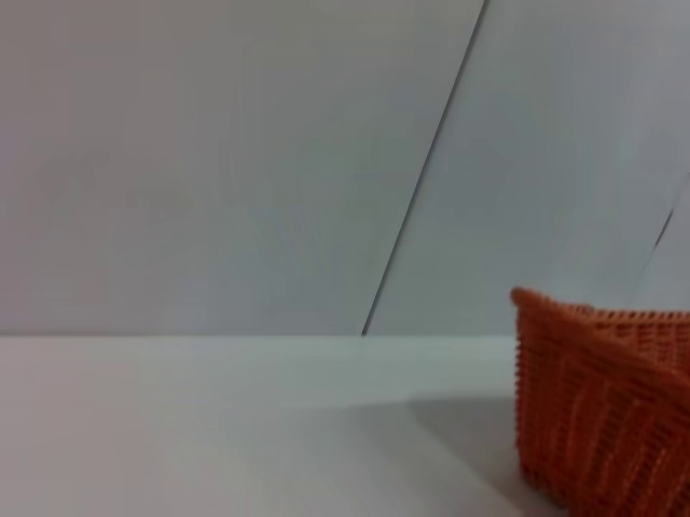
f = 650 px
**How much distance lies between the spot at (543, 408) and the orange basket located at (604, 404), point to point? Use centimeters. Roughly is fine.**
Around 4 centimeters, point to point.

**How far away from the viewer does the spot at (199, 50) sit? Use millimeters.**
About 347 millimeters.

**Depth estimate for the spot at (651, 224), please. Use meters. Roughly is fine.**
0.67 meters or so.

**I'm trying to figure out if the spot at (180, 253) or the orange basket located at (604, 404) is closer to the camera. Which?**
That's the orange basket located at (604, 404).

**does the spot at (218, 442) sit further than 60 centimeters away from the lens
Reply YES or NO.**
NO.

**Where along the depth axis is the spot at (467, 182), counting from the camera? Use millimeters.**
I'd estimate 501 millimeters.

